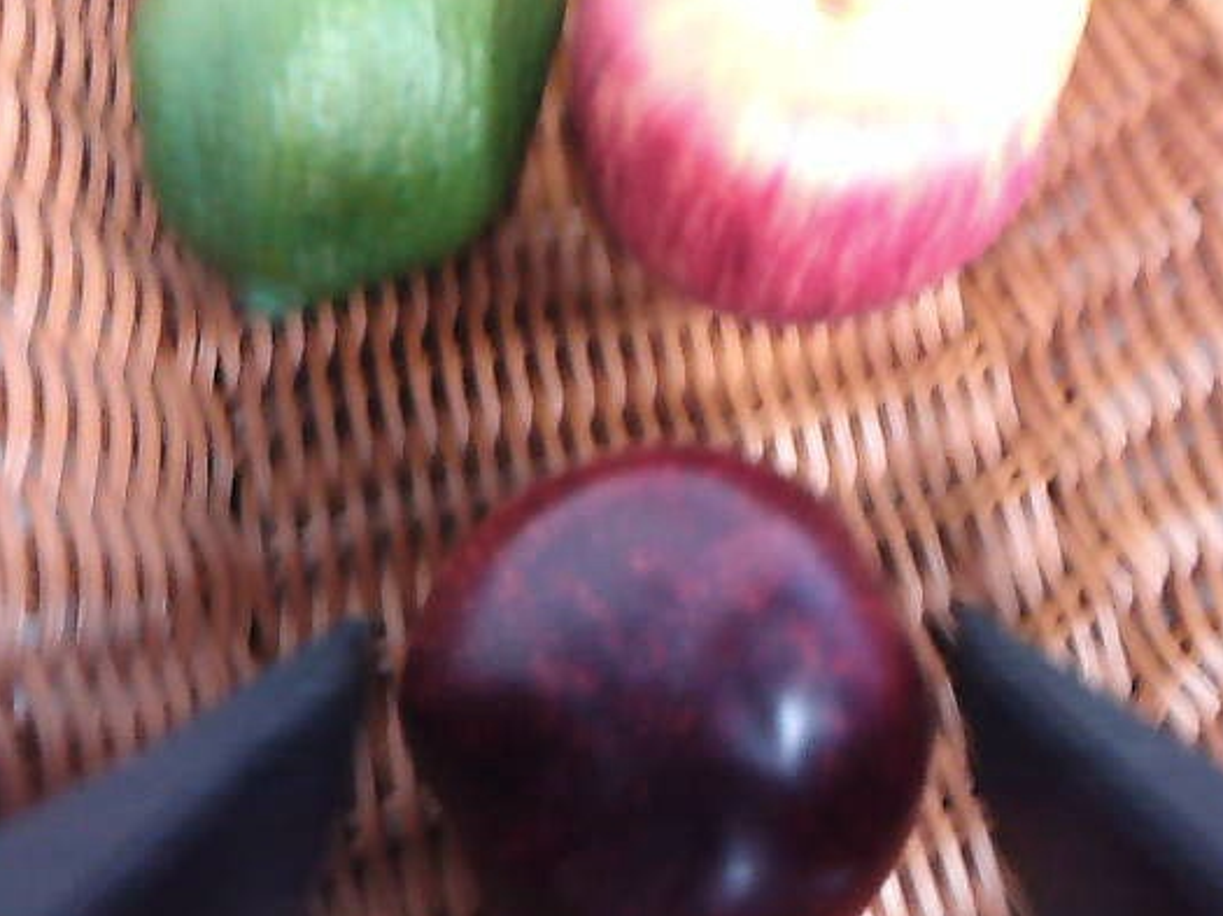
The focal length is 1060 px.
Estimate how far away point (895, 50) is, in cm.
12.8
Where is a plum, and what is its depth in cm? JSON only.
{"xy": [669, 695], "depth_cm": 10.3}
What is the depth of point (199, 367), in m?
0.168
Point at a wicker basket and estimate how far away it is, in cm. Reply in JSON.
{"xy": [1207, 432], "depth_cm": 15.6}
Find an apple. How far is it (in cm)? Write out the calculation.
Location: (835, 59)
Opposite edges: (569, 73), (1068, 73)
Apparent size = 1068 − 569 = 499 px
Real size ≈ 6.3 cm
Distance from the camera = focal length × real size ÷ apparent size = 1060 × 6.3 ÷ 499 = 13.4 cm
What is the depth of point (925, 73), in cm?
12.7
